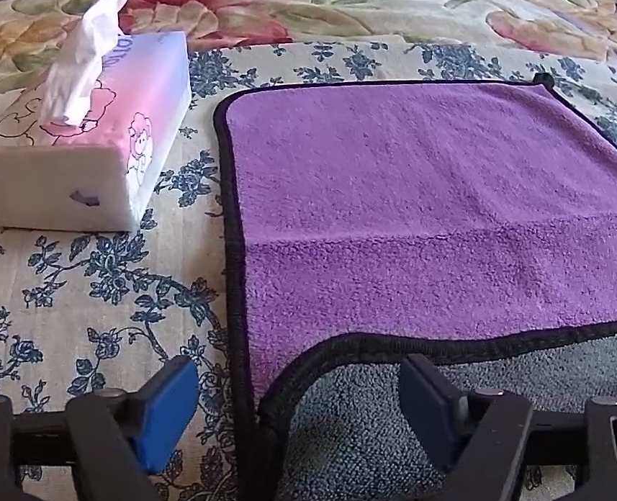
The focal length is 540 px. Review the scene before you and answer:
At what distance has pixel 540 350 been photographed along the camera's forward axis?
20.4 centimetres

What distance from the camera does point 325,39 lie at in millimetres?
543

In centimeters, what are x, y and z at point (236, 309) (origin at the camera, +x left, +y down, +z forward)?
(3.1, 2.5, 23.0)

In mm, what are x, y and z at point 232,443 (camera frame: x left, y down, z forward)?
(28, 71, 187)

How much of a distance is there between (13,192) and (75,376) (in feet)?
0.371

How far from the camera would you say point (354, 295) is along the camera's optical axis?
238 millimetres

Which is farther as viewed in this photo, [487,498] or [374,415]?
[374,415]

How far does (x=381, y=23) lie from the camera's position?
573 millimetres

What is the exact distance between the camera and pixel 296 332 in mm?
222

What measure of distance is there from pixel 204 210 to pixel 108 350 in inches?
3.98

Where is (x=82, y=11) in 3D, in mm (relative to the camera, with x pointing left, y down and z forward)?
(289, -306, 594)

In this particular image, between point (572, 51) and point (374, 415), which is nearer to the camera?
point (374, 415)

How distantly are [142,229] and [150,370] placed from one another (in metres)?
0.091

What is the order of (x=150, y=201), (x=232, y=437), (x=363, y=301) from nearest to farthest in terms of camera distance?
(x=232, y=437), (x=363, y=301), (x=150, y=201)

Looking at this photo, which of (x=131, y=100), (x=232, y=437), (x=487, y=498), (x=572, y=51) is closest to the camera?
(x=487, y=498)

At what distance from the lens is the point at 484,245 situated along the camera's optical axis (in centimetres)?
26.4

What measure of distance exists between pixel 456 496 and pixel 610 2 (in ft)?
3.113

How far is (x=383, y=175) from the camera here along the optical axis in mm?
309

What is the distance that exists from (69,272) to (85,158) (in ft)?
0.187

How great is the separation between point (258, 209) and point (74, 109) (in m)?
0.109

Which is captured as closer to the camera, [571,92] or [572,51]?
[571,92]

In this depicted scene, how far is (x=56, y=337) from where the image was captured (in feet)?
0.714

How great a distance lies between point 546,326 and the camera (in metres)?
0.221
